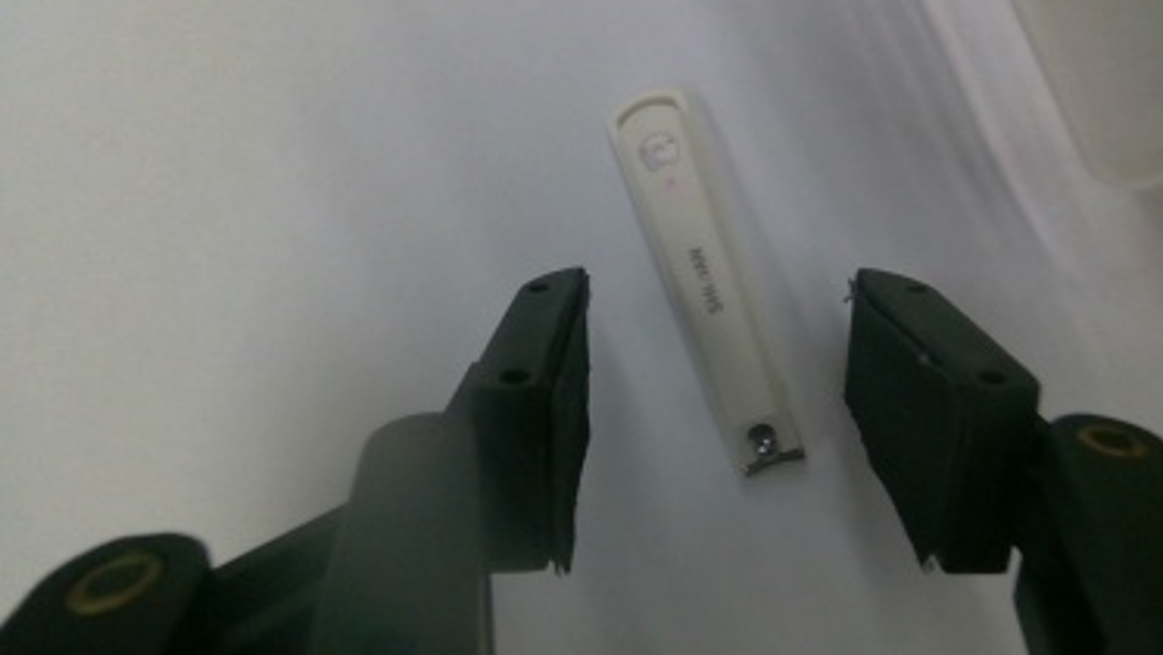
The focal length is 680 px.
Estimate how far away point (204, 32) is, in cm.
14.4
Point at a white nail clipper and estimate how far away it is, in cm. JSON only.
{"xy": [709, 282], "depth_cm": 12.7}
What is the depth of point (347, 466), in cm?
13.8
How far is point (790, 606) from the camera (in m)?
0.124
